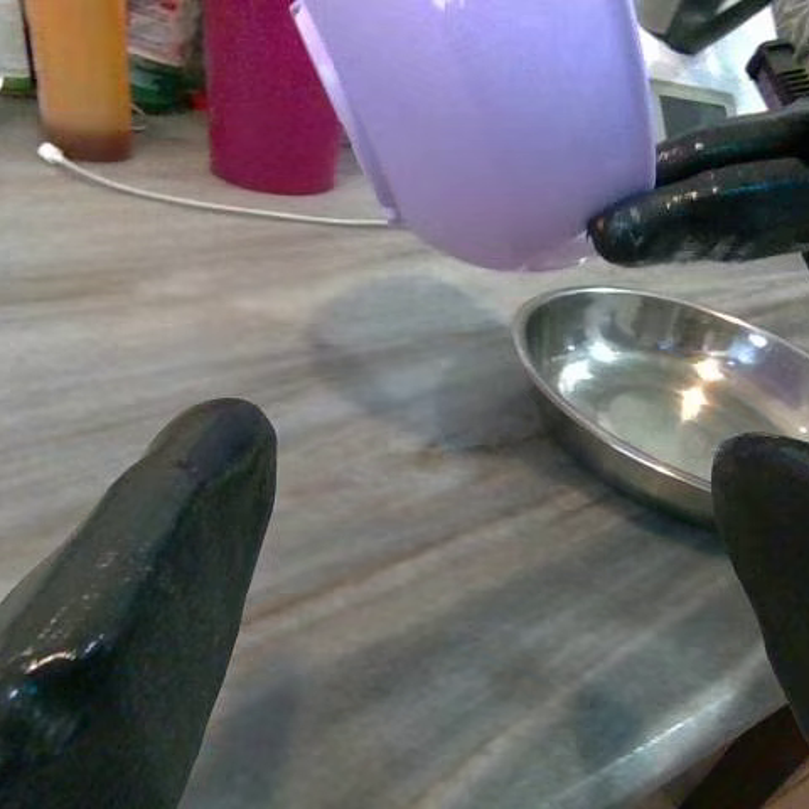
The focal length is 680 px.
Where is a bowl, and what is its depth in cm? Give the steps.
Pixel: (496, 117)
Endpoints: (349, 134), (651, 134)
Size in pixels = 651 - 349 = 302 px
True size: about 7.4 cm
Depth = focal length * true size / size in pixels = 680 * 7.4 / 302 = 16.7 cm
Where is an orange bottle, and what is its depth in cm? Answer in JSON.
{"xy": [76, 34], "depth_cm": 37.3}
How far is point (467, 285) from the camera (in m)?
0.367
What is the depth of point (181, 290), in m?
0.302
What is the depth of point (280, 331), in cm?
28.9
